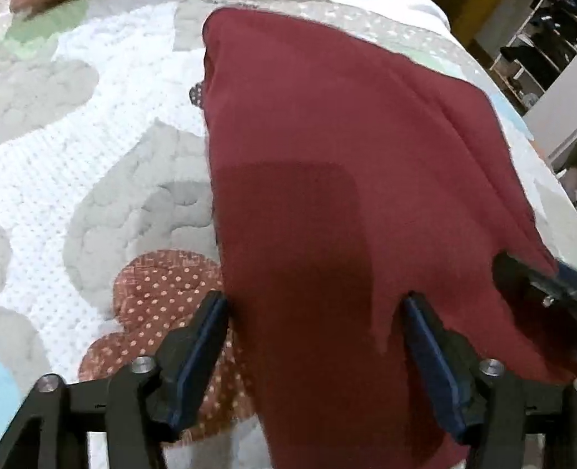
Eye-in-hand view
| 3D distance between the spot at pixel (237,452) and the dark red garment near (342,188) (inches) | 5 |
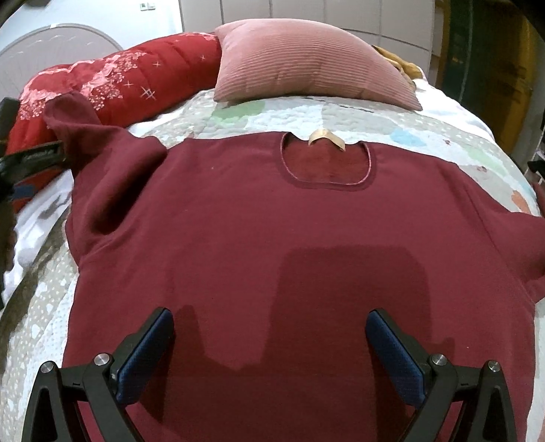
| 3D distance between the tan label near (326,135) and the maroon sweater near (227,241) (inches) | 6 |
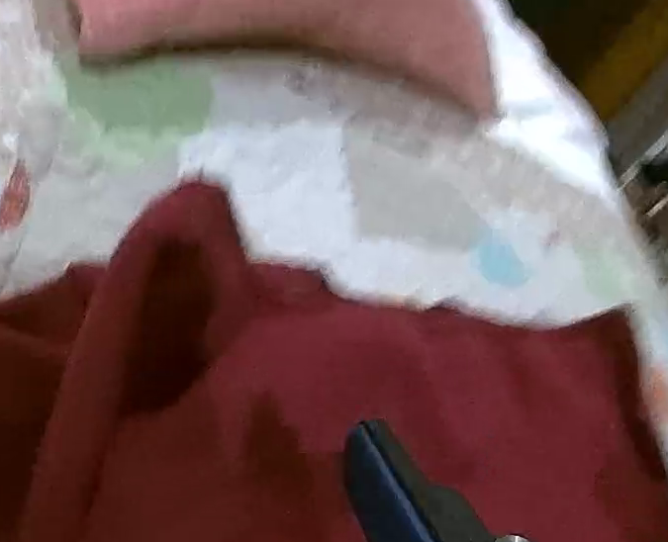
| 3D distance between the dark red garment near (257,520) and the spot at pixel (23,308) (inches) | 4 |
